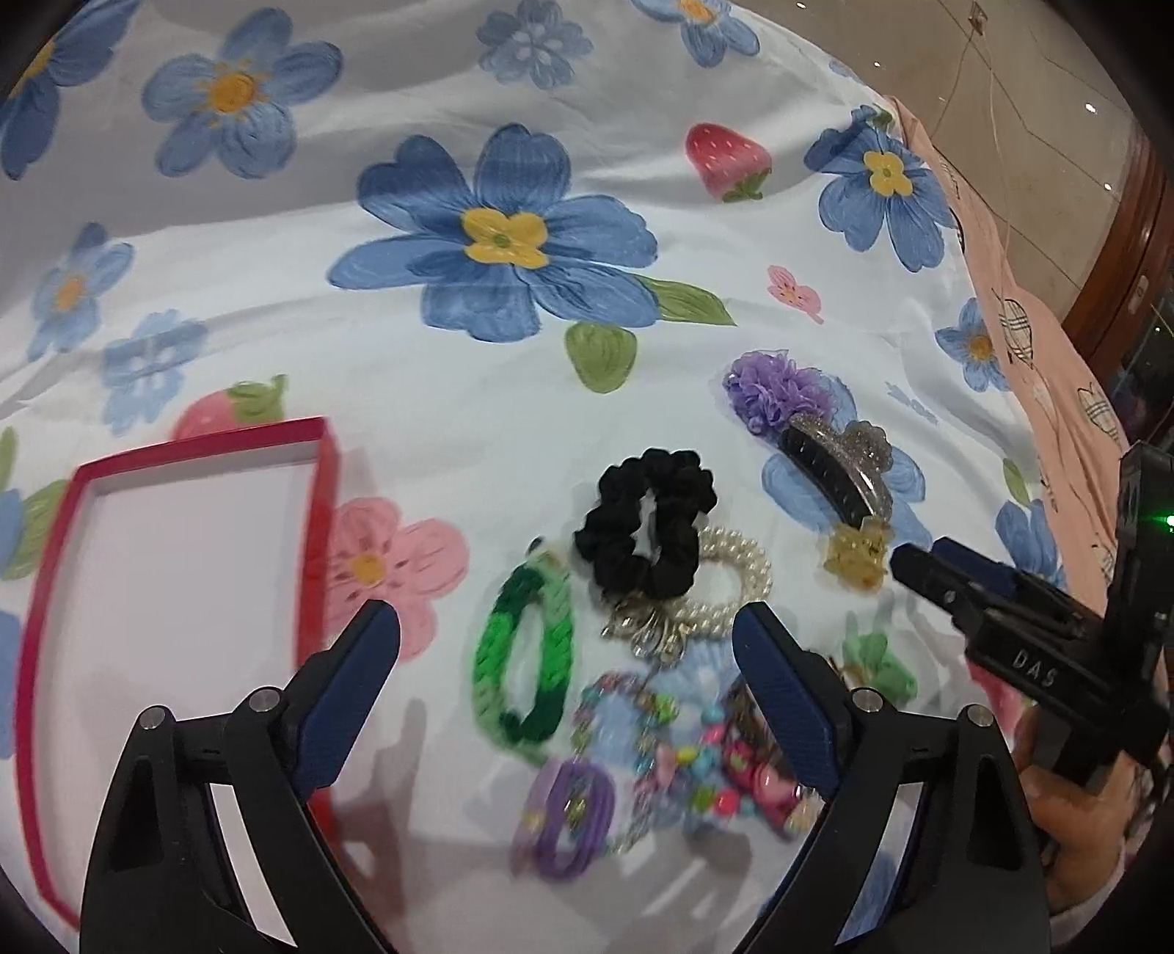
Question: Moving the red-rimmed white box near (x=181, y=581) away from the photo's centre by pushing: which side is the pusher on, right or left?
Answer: right

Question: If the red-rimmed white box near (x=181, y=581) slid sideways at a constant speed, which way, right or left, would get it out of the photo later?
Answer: right

